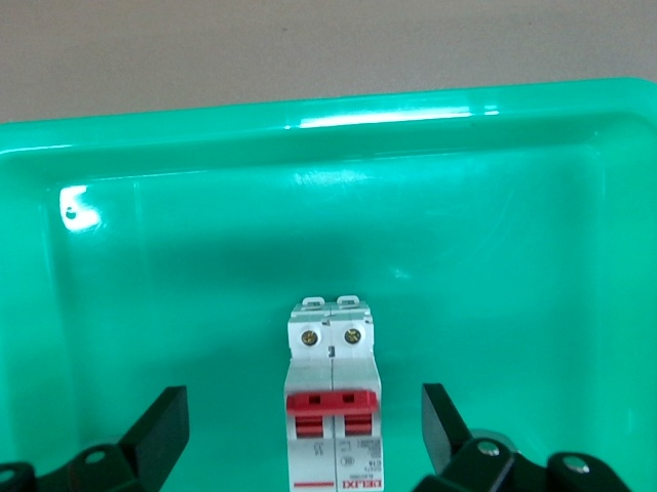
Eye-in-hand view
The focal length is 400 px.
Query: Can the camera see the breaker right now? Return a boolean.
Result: true
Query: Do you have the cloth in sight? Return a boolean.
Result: false
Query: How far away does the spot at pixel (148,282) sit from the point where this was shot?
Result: approximately 20.5 centimetres
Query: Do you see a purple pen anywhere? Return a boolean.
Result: false
